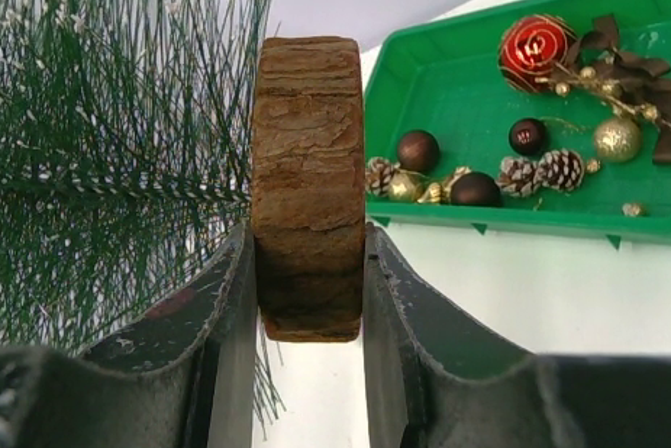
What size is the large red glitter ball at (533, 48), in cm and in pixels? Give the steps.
Real span: about 7.2 cm
Edge pixels: (514, 85), (550, 16)
Span in the image = sqrt((550 - 514)^2 + (85 - 16)^2) = 78 px
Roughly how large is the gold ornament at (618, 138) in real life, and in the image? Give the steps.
Real span: about 3.8 cm
Edge pixels: (618, 118), (618, 163)
Span in the image = 163 - 118 = 45 px
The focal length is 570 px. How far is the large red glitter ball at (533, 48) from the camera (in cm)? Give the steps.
Distance from the camera = focal length * real span / span in the image = 570 * 7.2 / 78 = 52.6 cm
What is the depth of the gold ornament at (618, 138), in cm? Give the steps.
Distance from the camera = focal length * real span / span in the image = 570 * 3.8 / 45 = 48.1 cm
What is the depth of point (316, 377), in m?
0.60
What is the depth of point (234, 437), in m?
0.08
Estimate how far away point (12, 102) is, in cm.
17.0
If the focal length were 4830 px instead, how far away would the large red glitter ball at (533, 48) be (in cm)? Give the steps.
Distance from the camera = focal length * real span / span in the image = 4830 * 7.2 / 78 = 445.8 cm
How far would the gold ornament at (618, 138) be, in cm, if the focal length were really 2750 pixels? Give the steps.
Distance from the camera = focal length * real span / span in the image = 2750 * 3.8 / 45 = 232.2 cm
